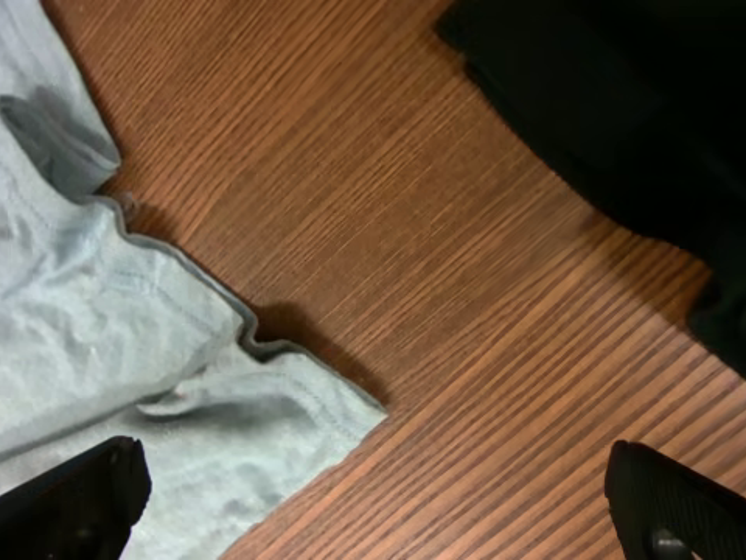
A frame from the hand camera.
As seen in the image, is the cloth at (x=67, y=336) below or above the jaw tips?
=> Above.
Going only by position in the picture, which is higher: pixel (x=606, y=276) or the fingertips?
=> Pixel (x=606, y=276).
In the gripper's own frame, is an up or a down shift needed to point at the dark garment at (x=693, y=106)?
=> up
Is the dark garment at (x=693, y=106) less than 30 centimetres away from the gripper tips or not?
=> Yes.
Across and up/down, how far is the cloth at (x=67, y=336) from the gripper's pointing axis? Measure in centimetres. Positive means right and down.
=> (-14.1, 4.7)
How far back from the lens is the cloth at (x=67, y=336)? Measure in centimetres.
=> 22.7
